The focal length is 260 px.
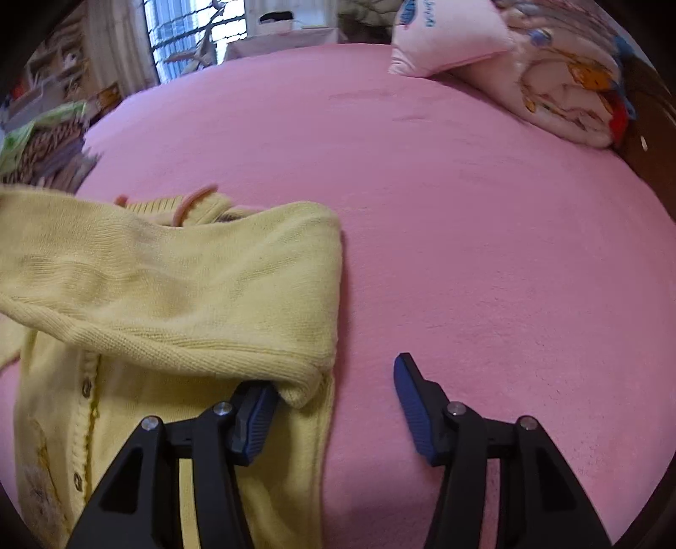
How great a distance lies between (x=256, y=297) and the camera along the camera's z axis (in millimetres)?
123

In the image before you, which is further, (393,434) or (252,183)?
(252,183)

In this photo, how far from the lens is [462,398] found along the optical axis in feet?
0.381

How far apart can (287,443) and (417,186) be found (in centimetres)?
21.6

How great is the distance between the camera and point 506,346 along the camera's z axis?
0.429ft

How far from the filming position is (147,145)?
0.295m

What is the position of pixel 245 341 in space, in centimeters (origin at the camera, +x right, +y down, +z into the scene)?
(-3.8, 2.1, 9.9)

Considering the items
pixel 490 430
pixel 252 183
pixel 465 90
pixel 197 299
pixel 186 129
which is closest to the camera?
pixel 490 430

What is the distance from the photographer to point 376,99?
34.9 centimetres

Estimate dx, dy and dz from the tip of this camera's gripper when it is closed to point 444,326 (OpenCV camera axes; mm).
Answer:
(59, -16, 10)

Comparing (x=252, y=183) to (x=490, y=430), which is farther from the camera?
(x=252, y=183)

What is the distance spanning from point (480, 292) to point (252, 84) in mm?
631

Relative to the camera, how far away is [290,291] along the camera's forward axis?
12.4cm

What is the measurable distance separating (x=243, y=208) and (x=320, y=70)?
59.0 centimetres

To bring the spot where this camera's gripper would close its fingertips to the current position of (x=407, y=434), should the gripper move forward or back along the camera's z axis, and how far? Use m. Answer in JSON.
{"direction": "back", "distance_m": 0.021}

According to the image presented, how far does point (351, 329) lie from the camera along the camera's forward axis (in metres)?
0.139

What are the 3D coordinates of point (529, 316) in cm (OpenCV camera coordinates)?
(12.9, 1.8, 14.1)

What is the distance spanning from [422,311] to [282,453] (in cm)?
10.7

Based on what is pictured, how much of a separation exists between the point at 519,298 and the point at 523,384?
6.1 centimetres

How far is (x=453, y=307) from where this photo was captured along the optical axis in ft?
0.479

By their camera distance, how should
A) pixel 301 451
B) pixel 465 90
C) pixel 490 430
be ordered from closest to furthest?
1. pixel 490 430
2. pixel 301 451
3. pixel 465 90

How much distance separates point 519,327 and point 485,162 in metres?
0.219

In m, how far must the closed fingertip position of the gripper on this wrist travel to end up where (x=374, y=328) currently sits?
0.025

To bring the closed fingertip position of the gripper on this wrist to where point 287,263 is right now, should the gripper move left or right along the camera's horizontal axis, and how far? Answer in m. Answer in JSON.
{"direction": "left", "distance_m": 0.028}

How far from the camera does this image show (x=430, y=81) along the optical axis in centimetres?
46.1

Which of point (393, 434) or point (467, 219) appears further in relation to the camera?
point (467, 219)

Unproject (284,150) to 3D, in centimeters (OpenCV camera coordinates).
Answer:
(-5.9, -14.8, 24.2)
